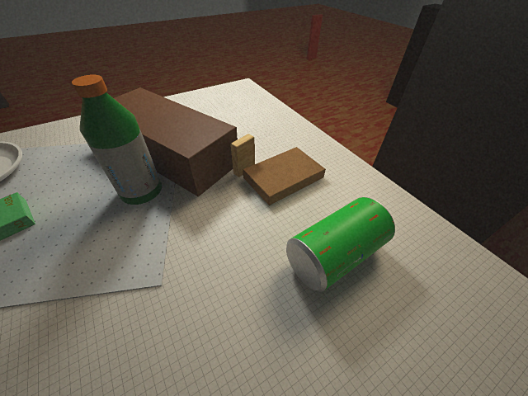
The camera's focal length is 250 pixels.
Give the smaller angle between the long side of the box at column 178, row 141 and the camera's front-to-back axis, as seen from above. Approx. 56 deg.
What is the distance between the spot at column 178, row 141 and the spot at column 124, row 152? Approx. 3 inches.
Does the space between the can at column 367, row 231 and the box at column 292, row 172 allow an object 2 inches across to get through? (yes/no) Yes.
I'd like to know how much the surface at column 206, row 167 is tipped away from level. Approx. 90 deg.
